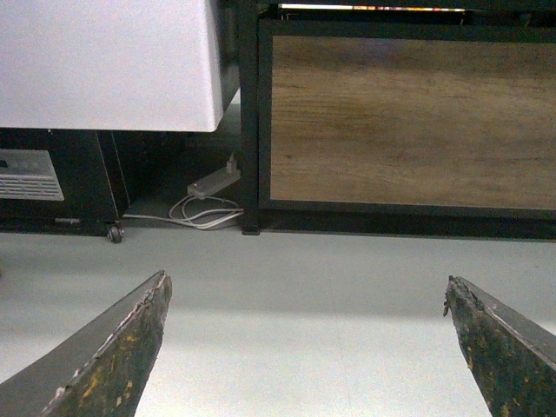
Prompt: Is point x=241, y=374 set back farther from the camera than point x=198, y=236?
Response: Nope

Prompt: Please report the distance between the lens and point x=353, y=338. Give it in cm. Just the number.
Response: 72.9

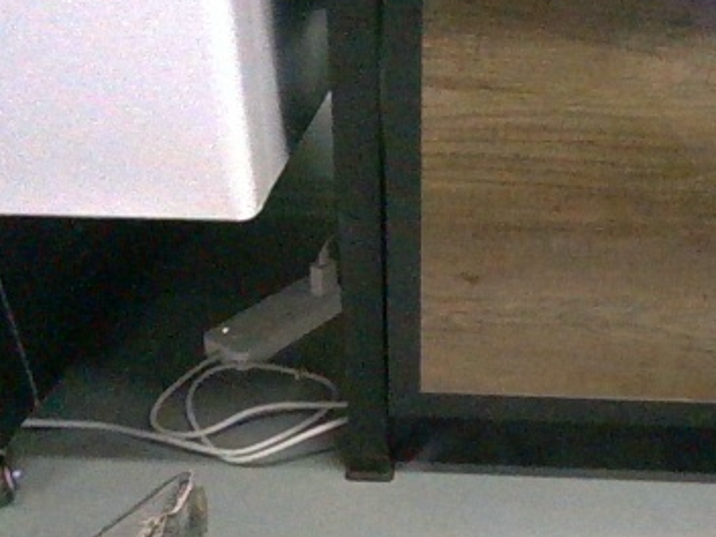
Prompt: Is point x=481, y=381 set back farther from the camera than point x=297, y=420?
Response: Nope

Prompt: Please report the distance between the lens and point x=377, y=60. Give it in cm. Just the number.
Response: 66.2

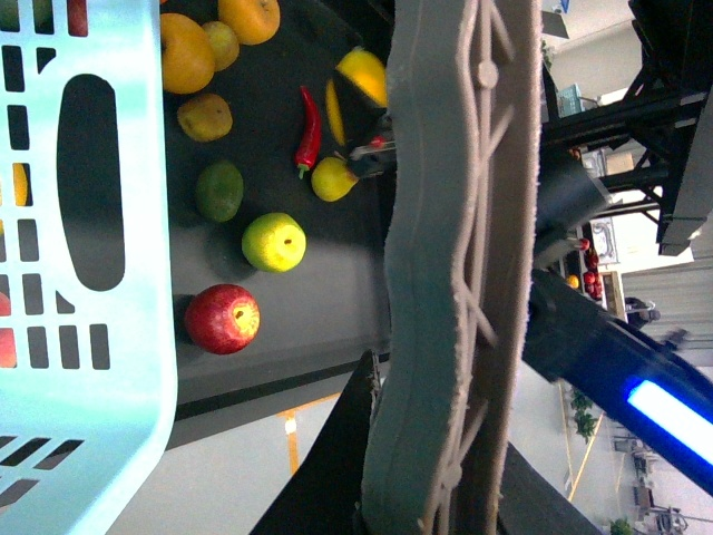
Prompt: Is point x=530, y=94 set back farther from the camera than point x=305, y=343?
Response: Nope

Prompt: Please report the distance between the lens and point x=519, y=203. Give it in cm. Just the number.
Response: 6.5

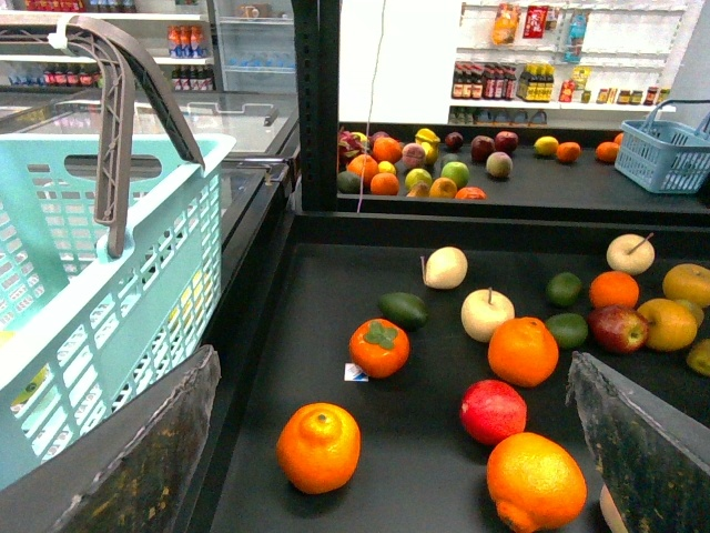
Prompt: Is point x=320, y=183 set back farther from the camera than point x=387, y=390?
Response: Yep

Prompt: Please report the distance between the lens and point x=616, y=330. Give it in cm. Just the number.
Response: 68.1

